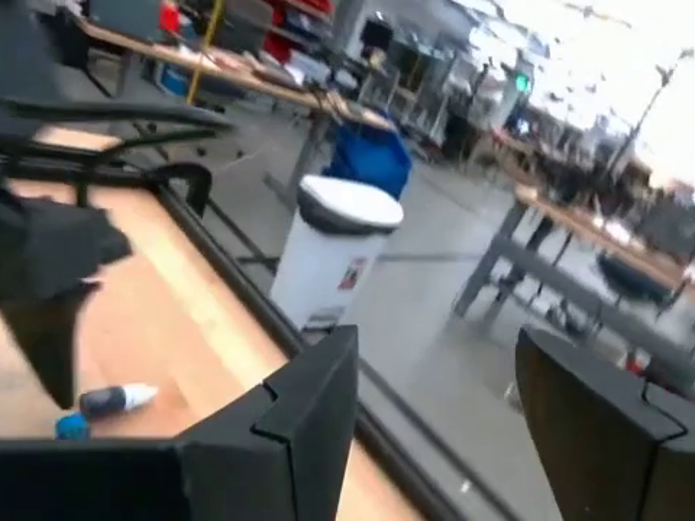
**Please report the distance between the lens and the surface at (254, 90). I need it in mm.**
around 2353 mm

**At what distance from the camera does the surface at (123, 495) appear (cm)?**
around 3.7 cm

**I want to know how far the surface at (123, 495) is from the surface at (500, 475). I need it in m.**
around 1.938 m

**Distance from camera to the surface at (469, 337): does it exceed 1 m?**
yes

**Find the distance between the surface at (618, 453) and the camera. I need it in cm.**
around 6.3 cm

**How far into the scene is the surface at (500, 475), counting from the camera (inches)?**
around 67.1 in

